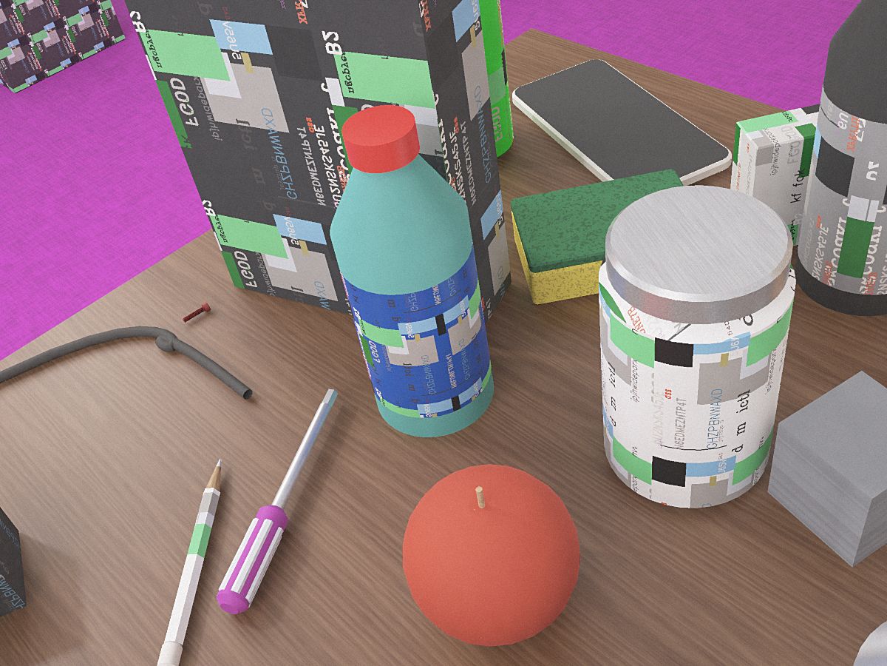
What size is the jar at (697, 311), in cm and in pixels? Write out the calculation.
Actual size ≈ 13.8 cm
Opposite edges: (697, 186), (697, 507)
Apparent size = 507 − 186 = 321 px
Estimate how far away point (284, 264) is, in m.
0.542
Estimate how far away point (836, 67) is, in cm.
42.3
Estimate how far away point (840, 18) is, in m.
1.993
